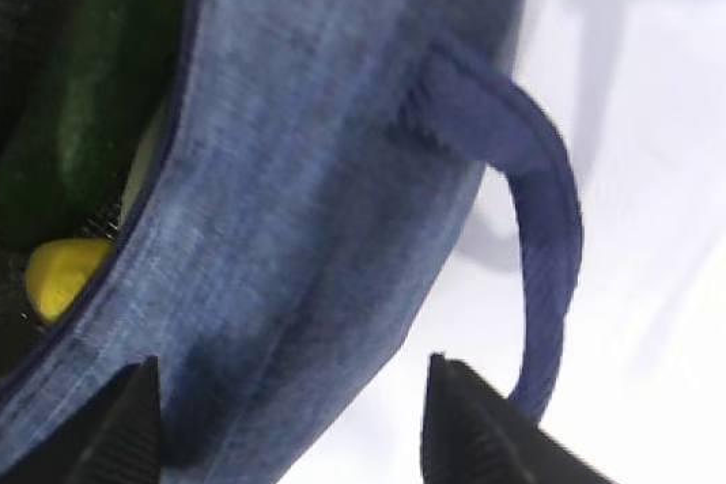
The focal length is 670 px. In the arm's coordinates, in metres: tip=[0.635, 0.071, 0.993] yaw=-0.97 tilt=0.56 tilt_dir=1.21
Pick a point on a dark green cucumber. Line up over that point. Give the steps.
Dark green cucumber: at (63, 167)
Spot straight below the gripper: (416, 334)
Error right in the picture ≈ -0.088 m
Error up in the picture ≈ 0.057 m
Picture right, in the arm's axes = (cos(yaw), sin(yaw)) = (cos(-0.97), sin(-0.97)) = (0.565, -0.825)
Picture up, in the arm's axes = (-sin(yaw), cos(yaw)) = (0.825, 0.565)
Move = error right × picture right + error up × picture up = -0.088 × (0.565, -0.825) + 0.057 × (0.825, 0.565) = (-0.003, 0.105) m
New position = tip + move = (0.635, 0.071) + (-0.003, 0.105) = (0.632, 0.176) m
Distance to move = √((-0.003)² + 0.105²) = 0.105 m
Lined up before the move (within 0.02 m)? 0.105 ≥ 0.02, so no
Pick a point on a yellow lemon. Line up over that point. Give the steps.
Yellow lemon: at (63, 264)
Spot straight below the gripper: (416, 334)
Error right in the picture ≈ -0.097 m
Error up in the picture ≈ 0.028 m
Picture right, in the arm's axes = (cos(yaw), sin(yaw)) = (cos(-0.97), sin(-0.97)) = (0.565, -0.825)
Picture up, in the arm's axes = (-sin(yaw), cos(yaw)) = (0.825, 0.565)
Move = error right × picture right + error up × picture up = -0.097 × (0.565, -0.825) + 0.028 × (0.825, 0.565) = (-0.032, 0.096) m
New position = tip + move = (0.635, 0.071) + (-0.032, 0.096) = (0.603, 0.167) m
Distance to move = √((-0.032)² + 0.096²) = 0.101 m
Lined up before the move (within 0.02 m)? 0.101 ≥ 0.02, so no
